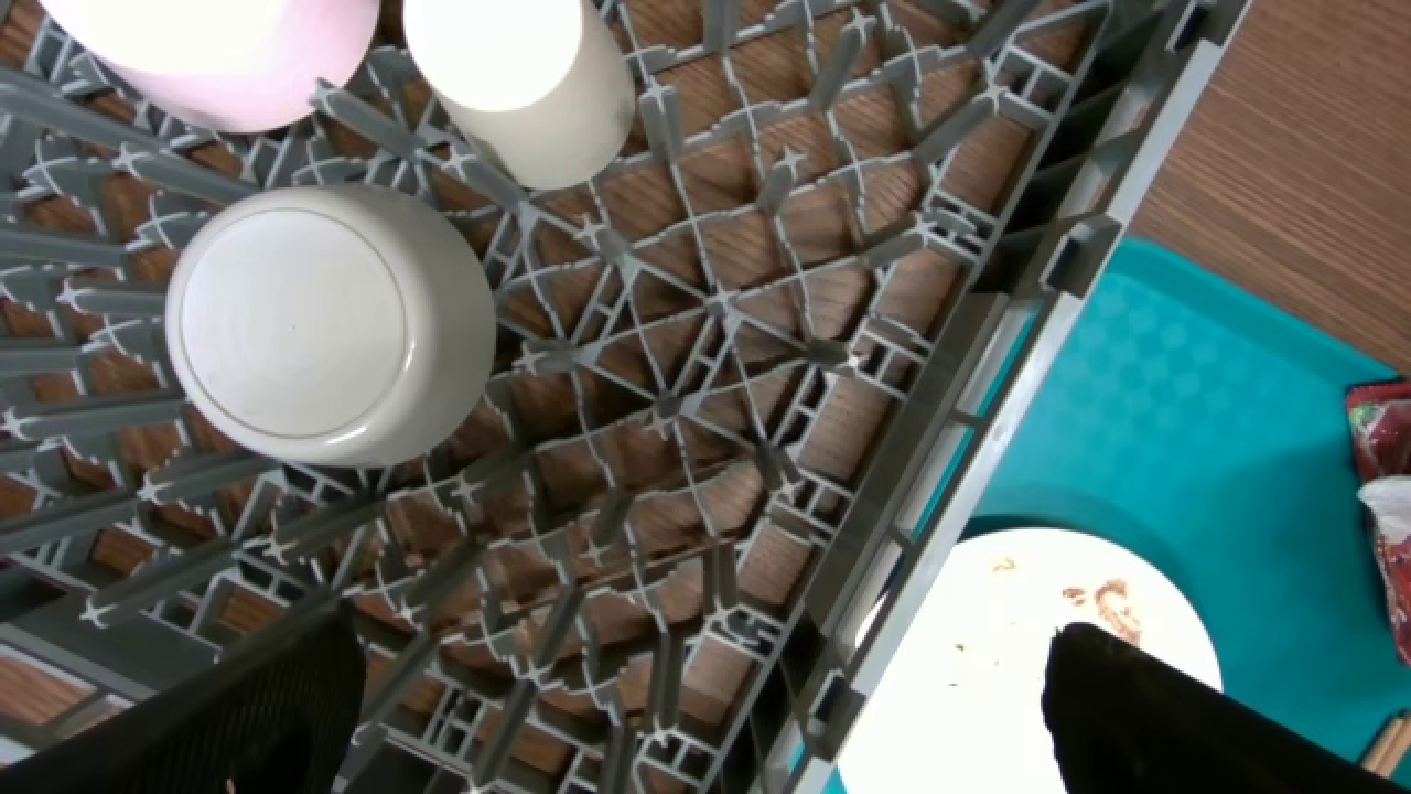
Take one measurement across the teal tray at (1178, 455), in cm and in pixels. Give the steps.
Real size ≈ 14.3 cm
Edge pixels: (1195, 604), (1337, 342)
Size in pixels = √((1337 - 1195)² + (604 - 342)²) = 298 px
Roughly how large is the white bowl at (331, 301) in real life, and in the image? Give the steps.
Real size ≈ 9.9 cm
Edge pixels: (330, 188), (330, 464)
Size in pixels = 464 - 188 = 276 px
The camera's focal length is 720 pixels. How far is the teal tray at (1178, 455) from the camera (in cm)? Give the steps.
Depth = focal length × real size / size in pixels = 720 × 14.3 / 298 = 34.6 cm
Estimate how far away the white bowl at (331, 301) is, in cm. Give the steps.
Depth = focal length × real size / size in pixels = 720 × 9.9 / 276 = 25.8 cm
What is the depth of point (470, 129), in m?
0.250
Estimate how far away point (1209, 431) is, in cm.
35.1
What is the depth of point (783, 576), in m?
0.354
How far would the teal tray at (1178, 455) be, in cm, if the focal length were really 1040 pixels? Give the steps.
Depth = focal length × real size / size in pixels = 1040 × 14.3 / 298 = 49.9 cm
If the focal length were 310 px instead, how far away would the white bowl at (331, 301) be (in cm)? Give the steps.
Depth = focal length × real size / size in pixels = 310 × 9.9 / 276 = 11.1 cm
